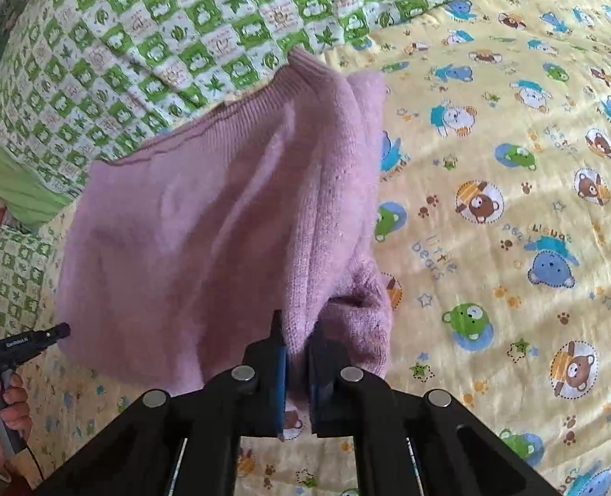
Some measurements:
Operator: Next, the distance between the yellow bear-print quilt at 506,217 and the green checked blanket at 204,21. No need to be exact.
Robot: Around 36 centimetres, point to point.
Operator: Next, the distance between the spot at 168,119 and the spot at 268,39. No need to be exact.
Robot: Around 19 centimetres, point to point.
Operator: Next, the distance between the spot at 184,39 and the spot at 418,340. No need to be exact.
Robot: Around 39 centimetres, point to point.
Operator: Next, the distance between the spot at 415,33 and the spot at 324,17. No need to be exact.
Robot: Around 11 centimetres, point to point.
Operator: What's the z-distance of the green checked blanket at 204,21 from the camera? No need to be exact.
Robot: Looks like 24 centimetres.
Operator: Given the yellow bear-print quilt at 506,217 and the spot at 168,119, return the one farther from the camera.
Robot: The spot at 168,119 is farther.
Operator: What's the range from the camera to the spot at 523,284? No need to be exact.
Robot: Its depth is about 12 centimetres.
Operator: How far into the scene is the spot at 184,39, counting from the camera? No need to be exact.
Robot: Around 26 centimetres.
